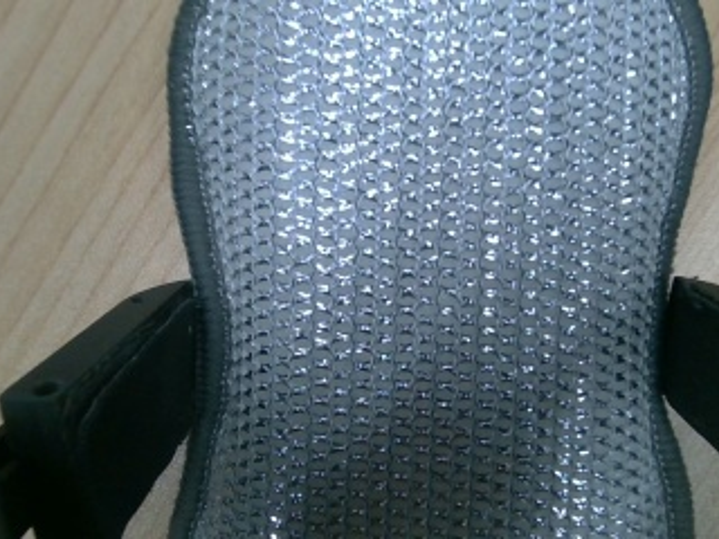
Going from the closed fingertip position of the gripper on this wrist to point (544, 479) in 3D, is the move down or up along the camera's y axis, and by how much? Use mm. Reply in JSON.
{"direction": "down", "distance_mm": 28}

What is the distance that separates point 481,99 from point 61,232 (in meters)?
0.09

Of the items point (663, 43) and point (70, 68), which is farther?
point (70, 68)

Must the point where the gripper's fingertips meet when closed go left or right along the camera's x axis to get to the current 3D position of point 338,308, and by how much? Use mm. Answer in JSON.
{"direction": "left", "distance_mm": 17}

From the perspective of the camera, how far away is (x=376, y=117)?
80 millimetres

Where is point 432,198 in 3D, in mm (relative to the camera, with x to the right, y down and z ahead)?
(12, -12, 81)

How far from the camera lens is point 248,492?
0.271 ft

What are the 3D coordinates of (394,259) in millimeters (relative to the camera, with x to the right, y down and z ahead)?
(6, -2, 81)

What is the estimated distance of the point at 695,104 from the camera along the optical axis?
0.08 metres

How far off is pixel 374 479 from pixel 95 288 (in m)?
0.07

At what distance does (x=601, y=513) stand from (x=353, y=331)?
5.2 cm

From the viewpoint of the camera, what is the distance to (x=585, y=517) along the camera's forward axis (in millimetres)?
80

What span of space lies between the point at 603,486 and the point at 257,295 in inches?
2.63

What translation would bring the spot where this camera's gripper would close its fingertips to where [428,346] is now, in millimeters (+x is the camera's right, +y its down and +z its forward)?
(-2, 5, -32)

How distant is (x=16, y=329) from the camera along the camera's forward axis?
4.02 inches

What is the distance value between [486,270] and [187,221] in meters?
0.05

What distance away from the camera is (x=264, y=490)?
82 mm

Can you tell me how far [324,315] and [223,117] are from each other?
0.121ft

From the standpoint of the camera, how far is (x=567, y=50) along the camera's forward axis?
79 millimetres

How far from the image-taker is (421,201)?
81mm

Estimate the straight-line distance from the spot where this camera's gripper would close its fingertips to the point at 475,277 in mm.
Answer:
33

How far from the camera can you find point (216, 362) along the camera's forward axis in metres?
0.08

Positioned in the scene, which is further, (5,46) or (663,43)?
(5,46)

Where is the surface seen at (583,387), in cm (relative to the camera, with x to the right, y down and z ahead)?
(3.8, 2.0, 8.1)
